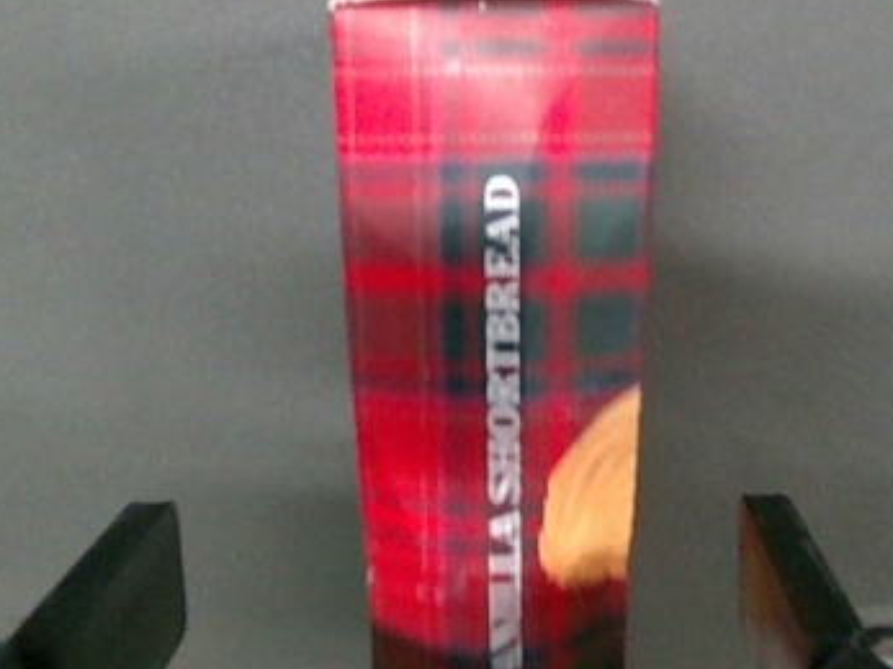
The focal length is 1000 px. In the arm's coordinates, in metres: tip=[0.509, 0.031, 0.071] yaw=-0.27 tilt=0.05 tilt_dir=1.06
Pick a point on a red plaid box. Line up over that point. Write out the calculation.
Red plaid box: at (495, 99)
Going straight down, the gripper lands at: (453, 507)
Error right in the picture ≈ 0.008 m
Error up in the picture ≈ 0.068 m
Picture right, in the arm's axes = (cos(yaw), sin(yaw)) = (cos(-0.27), sin(-0.27)) = (0.964, -0.267)
Picture up, in the arm's axes = (-sin(yaw), cos(yaw)) = (0.267, 0.964)
Move = error right × picture right + error up × picture up = 0.008 × (0.964, -0.267) + 0.068 × (0.267, 0.964) = (0.026, 0.063) m
Goal = tip + move = (0.509, 0.031) + (0.026, 0.063) = (0.535, 0.094) m
Distance to move = √(0.026² + 0.063²) = 0.068 m
Lined up before the move (within 0.02 m)? 0.068 ≥ 0.02, so no
